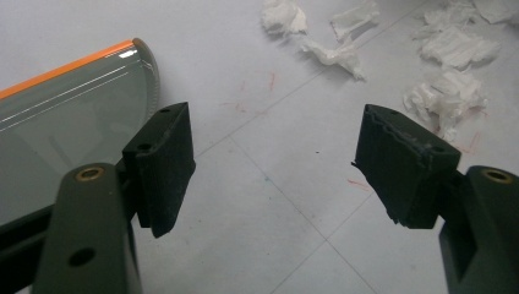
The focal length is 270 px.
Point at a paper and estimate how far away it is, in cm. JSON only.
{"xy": [443, 96], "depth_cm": 20.2}
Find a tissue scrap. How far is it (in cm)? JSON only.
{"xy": [283, 17], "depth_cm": 25.1}
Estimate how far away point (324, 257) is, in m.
0.147
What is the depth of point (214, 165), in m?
0.176
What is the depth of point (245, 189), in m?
0.168
